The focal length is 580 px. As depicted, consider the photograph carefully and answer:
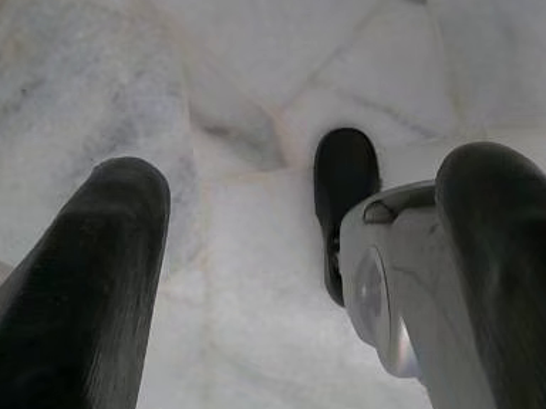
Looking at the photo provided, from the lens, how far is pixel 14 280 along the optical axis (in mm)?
68

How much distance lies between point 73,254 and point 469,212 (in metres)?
0.059

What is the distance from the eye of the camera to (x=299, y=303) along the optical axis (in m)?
0.656

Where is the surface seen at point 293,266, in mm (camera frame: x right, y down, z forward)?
(23, 68, 650)

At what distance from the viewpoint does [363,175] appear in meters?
0.601

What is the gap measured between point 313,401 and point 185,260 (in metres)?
0.216

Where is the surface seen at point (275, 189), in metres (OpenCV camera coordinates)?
(0.002, -0.017, 0.637)

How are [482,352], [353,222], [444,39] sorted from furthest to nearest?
[444,39] → [353,222] → [482,352]

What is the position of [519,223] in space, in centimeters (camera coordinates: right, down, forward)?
(3.4, 0.3, 8.0)

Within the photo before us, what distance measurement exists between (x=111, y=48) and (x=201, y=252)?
24.6 centimetres

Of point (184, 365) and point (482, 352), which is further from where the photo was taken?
point (184, 365)

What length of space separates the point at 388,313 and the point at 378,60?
40.6cm

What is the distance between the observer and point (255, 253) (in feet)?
2.133

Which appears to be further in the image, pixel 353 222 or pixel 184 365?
pixel 184 365

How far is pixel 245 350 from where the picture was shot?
669 mm

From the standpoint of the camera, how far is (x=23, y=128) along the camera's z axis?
641 mm

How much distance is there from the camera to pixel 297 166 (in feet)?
2.071

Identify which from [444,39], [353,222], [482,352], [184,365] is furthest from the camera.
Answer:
[184,365]

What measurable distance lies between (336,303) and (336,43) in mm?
284

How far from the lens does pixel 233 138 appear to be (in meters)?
0.629

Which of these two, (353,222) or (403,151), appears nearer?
(353,222)

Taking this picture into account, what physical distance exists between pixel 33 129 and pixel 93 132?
2.74 inches

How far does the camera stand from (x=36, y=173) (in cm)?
64.9
